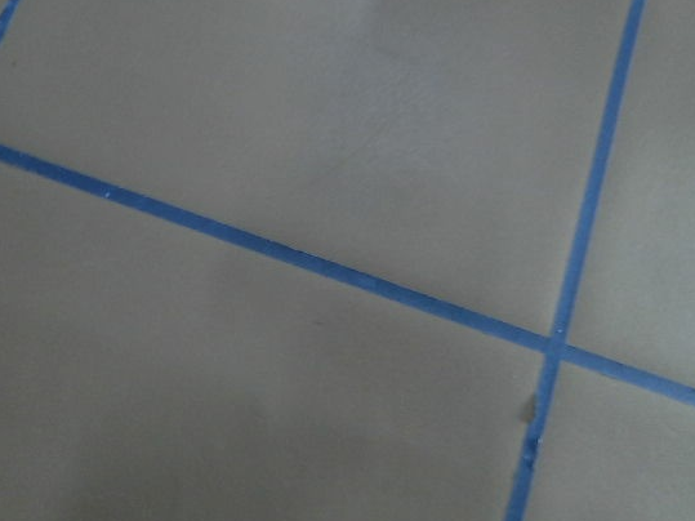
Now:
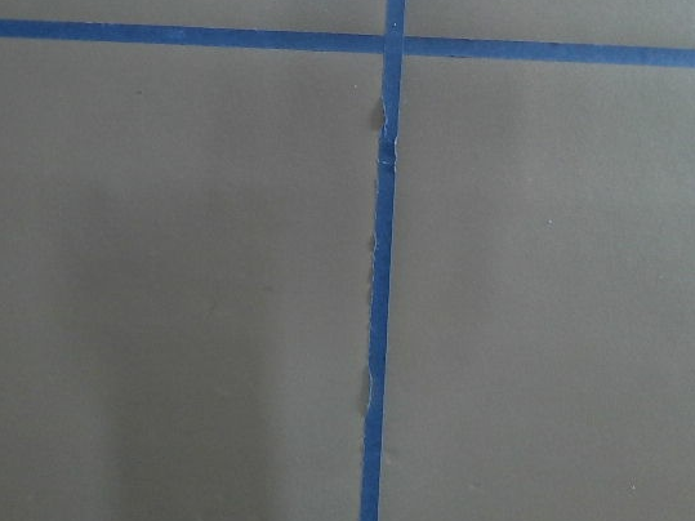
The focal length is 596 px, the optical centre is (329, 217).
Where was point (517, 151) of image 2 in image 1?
[649, 482]
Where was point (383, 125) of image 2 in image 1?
[532, 421]
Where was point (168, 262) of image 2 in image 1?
[297, 497]
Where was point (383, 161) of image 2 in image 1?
[525, 456]
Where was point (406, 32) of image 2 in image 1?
[568, 341]
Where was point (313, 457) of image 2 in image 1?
out of view
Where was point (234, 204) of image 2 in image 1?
[376, 456]
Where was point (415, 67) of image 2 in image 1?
[570, 375]
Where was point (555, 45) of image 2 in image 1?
[694, 391]
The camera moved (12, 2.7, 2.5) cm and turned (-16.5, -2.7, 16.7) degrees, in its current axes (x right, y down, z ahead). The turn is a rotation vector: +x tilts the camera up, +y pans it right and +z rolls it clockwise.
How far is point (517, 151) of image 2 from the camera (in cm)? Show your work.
Same point in image 1: (649, 482)
Lens distortion: small
Without the rotation = (649, 482) rotated by (16.5, 2.7, -16.7) degrees = (703, 201)
Disparity in x = 703 - 517 = 186 px
Pixels from centre = 703 - 329 = 374 px
Depth = (focal length · move right - pixels from centre · move ahead) / disparity = (596 · 12 - 374 · 2.5) / 186 = (7152 - 935) / 186 = 6217 / 186 = 33.4 cm
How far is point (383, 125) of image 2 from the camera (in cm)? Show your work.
Same point in image 1: (532, 421)
Lens distortion: small
Without the rotation = (532, 421) rotated by (16.5, 2.7, -16.7) degrees = (580, 178)
Disparity in x = 580 - 383 = 197 px
Pixels from centre = 580 - 329 = 251 px
Depth = (focal length · move right - pixels from centre · move ahead) / disparity = (596 · 12 - 251 · 2.5) / 197 = (7152 - 627.5) / 197 = 6524.5 / 197 = 33.1 cm
